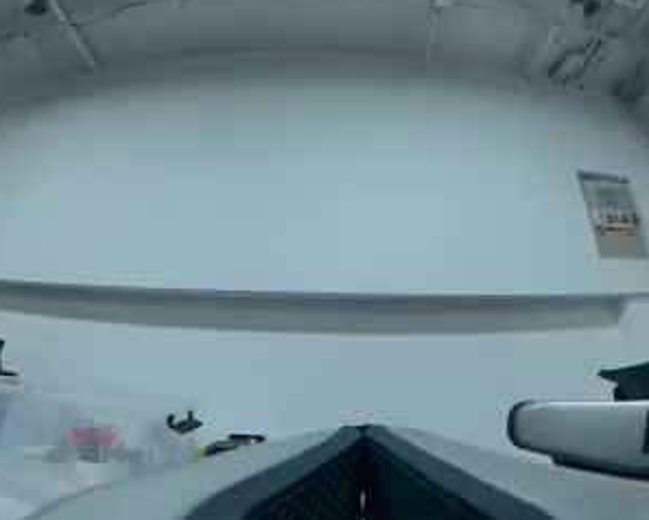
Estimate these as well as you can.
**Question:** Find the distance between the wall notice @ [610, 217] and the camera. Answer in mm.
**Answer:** Roughly 1488 mm.

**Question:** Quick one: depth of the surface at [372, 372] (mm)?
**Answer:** The camera is 1436 mm from the surface at [372, 372].

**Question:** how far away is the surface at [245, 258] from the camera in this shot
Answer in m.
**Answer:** Maybe 1.502 m.

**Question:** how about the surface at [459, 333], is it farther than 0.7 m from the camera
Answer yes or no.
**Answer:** Yes

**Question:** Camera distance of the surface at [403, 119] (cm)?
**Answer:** That's 174.7 cm.

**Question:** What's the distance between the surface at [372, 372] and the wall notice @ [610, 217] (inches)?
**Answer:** ~64.0 in

